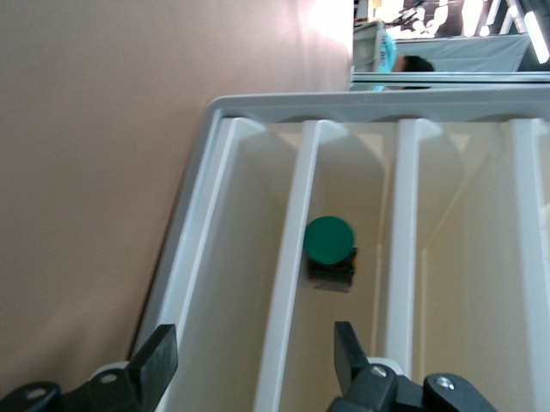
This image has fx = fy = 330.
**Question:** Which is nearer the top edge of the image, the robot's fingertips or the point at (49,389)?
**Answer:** the robot's fingertips

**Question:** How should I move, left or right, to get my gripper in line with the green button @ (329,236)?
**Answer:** right

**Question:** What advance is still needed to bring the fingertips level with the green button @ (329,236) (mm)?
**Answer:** 88 mm

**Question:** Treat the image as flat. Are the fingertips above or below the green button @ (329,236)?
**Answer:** below

